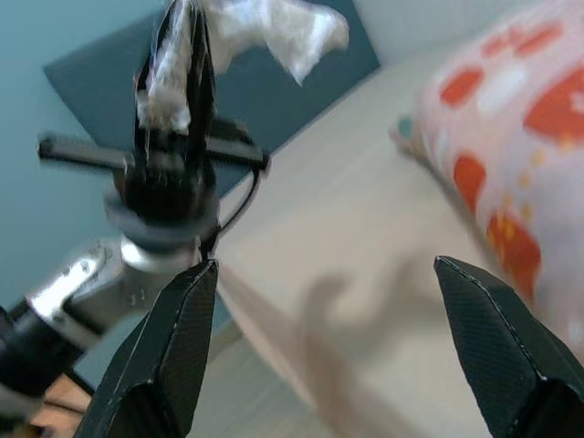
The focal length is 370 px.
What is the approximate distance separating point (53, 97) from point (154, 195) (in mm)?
919

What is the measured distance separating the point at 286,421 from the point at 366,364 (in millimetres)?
671

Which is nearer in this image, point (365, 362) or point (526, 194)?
point (526, 194)

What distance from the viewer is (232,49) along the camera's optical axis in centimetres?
18.6

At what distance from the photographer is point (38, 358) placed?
23.2 centimetres

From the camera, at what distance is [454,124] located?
0.35 meters

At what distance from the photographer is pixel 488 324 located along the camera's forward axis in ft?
0.27

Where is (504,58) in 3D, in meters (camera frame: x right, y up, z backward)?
(0.204, 0.150, -0.355)

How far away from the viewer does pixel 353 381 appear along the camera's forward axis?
0.32 m

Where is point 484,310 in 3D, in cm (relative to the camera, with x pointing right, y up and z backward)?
(4.3, -2.2, -8.4)

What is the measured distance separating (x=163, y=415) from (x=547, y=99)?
0.29 metres

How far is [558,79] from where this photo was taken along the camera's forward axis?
0.25m

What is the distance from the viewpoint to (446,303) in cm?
10.6

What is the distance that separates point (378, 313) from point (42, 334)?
27.4 centimetres

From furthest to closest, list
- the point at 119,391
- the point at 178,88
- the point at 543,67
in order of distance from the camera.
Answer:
1. the point at 543,67
2. the point at 178,88
3. the point at 119,391

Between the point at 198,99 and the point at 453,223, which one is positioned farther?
the point at 453,223

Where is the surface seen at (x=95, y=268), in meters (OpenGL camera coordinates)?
(-0.132, -0.036, -0.246)

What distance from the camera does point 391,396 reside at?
0.936 ft

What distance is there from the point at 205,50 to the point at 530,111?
0.22m

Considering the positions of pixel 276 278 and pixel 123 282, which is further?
pixel 276 278

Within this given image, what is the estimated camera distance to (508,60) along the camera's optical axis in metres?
0.34

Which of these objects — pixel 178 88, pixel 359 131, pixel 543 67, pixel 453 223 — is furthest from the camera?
pixel 359 131

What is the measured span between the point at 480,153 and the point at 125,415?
301 millimetres
